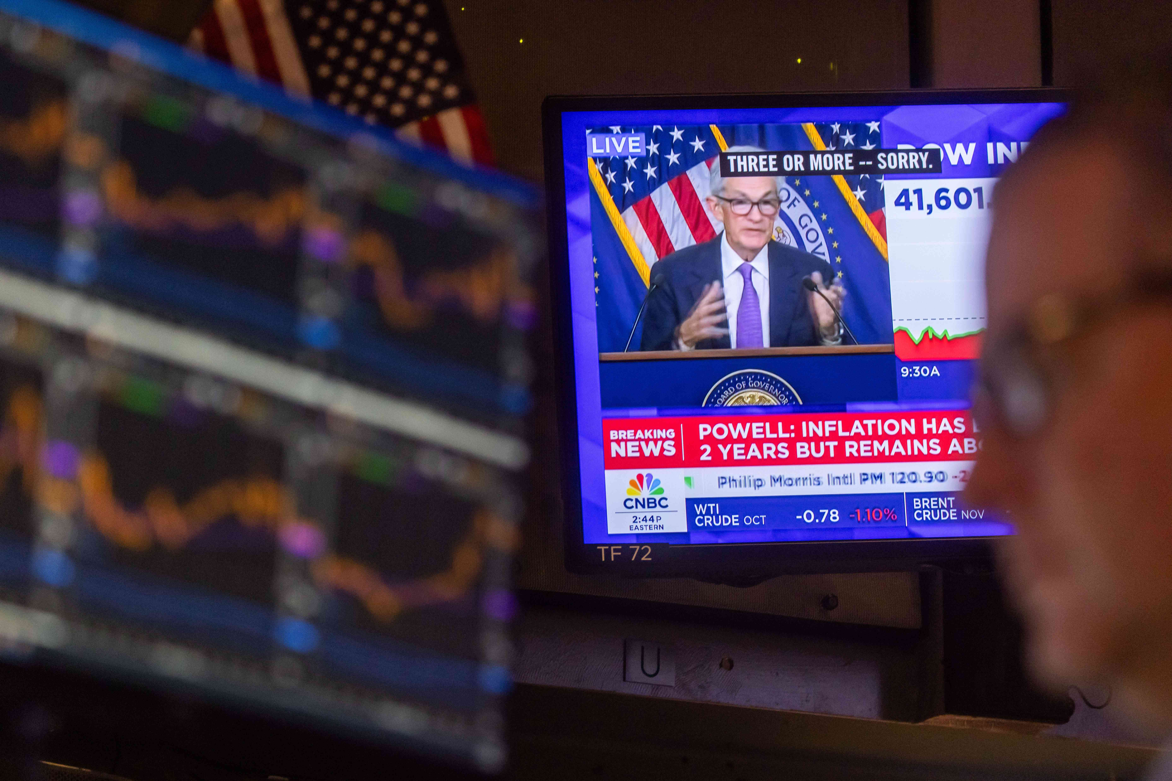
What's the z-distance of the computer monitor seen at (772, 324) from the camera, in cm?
108.3
